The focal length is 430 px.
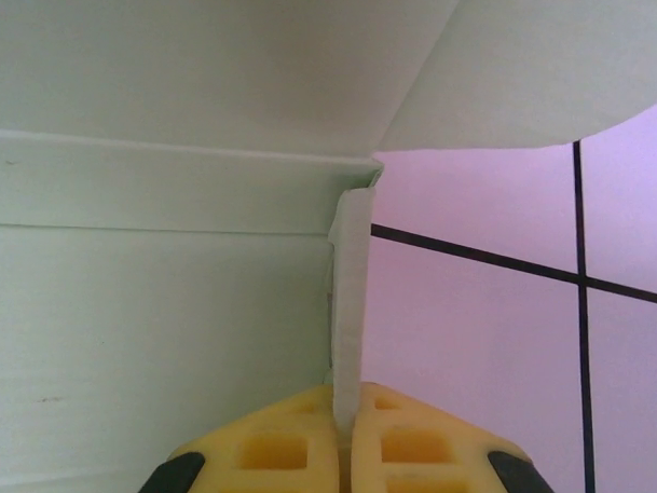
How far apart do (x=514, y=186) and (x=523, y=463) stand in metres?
0.111

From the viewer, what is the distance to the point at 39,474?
9.4 cm

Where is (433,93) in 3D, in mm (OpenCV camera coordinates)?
(17, -25, 70)

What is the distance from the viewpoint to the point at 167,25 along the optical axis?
5.5 cm

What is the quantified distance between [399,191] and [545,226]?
0.057 meters

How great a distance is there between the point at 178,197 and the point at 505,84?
0.071 metres

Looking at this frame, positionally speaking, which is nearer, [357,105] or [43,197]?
[357,105]

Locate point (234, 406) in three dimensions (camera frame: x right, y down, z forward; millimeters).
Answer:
(-24, 40, 106)

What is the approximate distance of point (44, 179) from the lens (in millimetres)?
90

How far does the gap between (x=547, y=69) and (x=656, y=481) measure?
144mm

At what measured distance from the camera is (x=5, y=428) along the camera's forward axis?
0.307 feet

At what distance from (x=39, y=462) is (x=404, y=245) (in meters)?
0.107

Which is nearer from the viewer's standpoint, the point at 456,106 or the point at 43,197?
the point at 456,106

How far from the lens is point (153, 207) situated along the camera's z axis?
0.101 meters

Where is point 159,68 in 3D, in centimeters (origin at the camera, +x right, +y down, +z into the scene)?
(-2.5, -2.6, 6.3)

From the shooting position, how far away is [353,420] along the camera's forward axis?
73 millimetres

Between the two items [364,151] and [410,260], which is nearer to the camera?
[364,151]

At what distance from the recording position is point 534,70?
0.066 m

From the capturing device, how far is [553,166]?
0.518 ft

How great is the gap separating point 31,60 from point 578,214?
0.165 m

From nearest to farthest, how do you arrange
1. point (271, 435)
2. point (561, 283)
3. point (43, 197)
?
1. point (271, 435)
2. point (43, 197)
3. point (561, 283)

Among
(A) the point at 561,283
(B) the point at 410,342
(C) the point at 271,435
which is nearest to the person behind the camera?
(C) the point at 271,435

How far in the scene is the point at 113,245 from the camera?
0.352 ft
